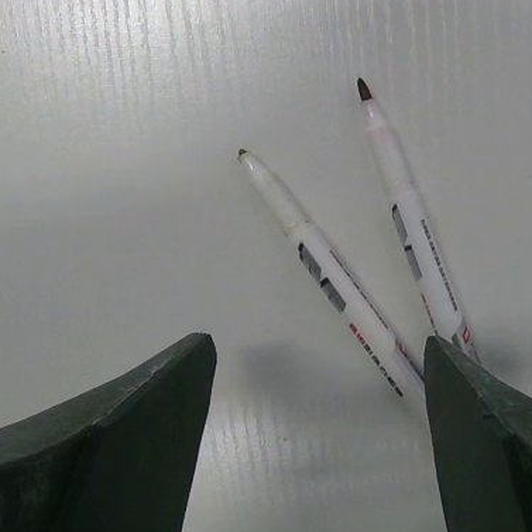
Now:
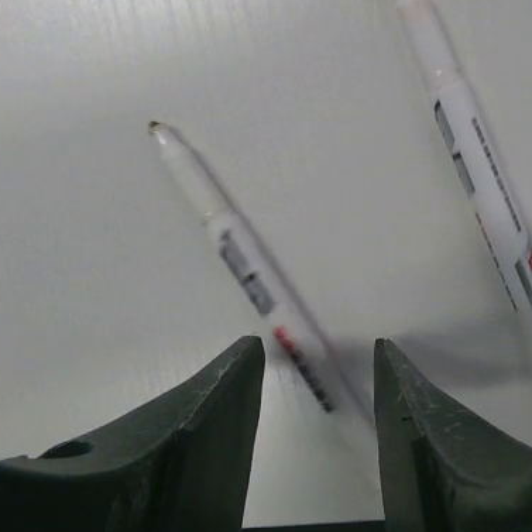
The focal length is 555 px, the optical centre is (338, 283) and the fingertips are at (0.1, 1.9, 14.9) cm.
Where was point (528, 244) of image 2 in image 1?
[462, 322]
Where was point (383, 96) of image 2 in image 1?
[351, 197]
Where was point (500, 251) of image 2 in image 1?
[440, 326]
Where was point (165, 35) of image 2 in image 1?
[176, 135]
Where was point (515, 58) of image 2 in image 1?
[455, 176]
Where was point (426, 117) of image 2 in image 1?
[384, 215]
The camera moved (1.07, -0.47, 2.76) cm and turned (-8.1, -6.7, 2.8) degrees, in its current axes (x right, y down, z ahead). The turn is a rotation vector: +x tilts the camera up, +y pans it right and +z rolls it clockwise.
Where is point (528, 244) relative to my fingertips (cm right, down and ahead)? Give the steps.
Same point in image 1: (462, 322)
Lens distortion: small, but the point shifts too little to triangulate reliably
Depth by eye ≈ 14.1 cm
Right of the camera = (x - centre x) · depth / focal length = (528 - 338) · 14.1 / 555 = 4.8 cm
Down from the camera = (y - centre y) · depth / focal length = (244 - 283) · 14.1 / 555 = -1.0 cm
Offset = (right, down, depth) - fingertips = (4.8, -1.0, 14.1) - (0.1, 1.9, 14.9) = (4.7, -2.9, -0.8) cm
Between the fingers? no
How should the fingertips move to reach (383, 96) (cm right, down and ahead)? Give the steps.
Same point in image 1: (351, 197)
Lens distortion: small
With the camera's turn undone = (351, 197) rotated by (8.1, 6.7, -2.8) degrees = (412, 111)
Disparity in x = 412 - 383 = 29 px
Pixels from centre = 412 - 338 = 74 px
Depth = (focal length · move right - pixels from centre · move ahead) / disparity = (555 · 1.07 - 74 · 2.76) / 29 = (593.85 - 204.24) / 29 = 389.61 / 29 = 13.4 cm
Right of the camera = (x - centre x) · depth / focal length = (383 - 338) · 13.4 / 555 = 1.1 cm
Down from the camera = (y - centre y) · depth / focal length = (96 - 283) · 13.4 / 555 = -4.5 cm
Offset = (right, down, depth) - fingertips = (1.1, -4.5, 13.4) - (0.1, 1.9, 14.9) = (1.0, -6.4, -1.5) cm
Between the fingers? no
